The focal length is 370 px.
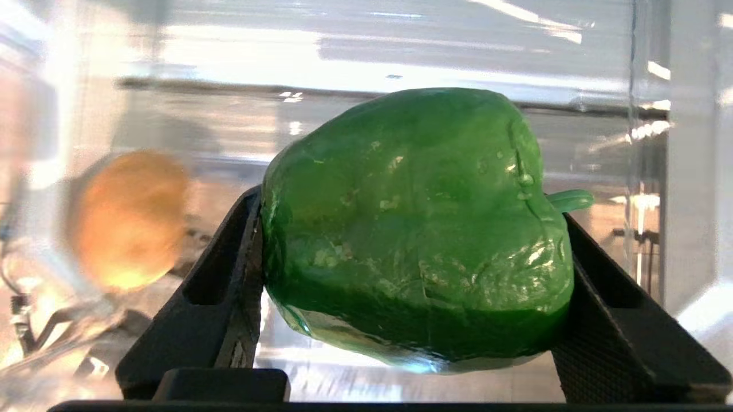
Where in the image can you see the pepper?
(417, 229)

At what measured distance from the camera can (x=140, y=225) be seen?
224 mm

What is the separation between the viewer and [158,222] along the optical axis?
0.752 ft

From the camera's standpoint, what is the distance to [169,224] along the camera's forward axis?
0.763ft

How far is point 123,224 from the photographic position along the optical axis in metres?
0.221
